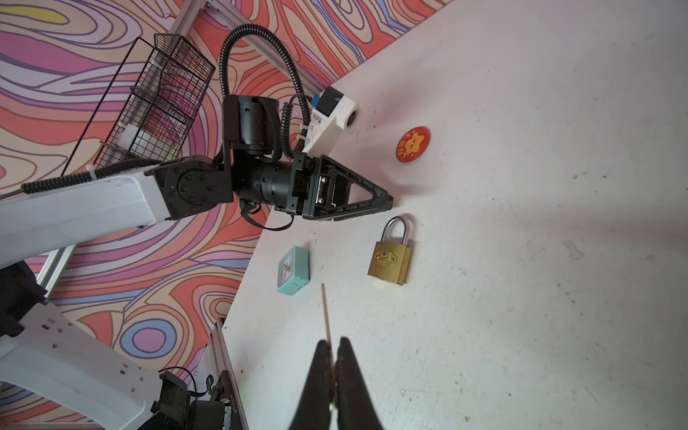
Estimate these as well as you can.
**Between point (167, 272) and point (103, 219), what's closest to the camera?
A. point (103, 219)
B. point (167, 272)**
A. point (103, 219)

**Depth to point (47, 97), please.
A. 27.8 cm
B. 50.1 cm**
B. 50.1 cm

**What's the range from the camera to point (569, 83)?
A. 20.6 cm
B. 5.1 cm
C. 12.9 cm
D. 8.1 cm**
A. 20.6 cm

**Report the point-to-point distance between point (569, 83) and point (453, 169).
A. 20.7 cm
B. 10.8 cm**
B. 10.8 cm

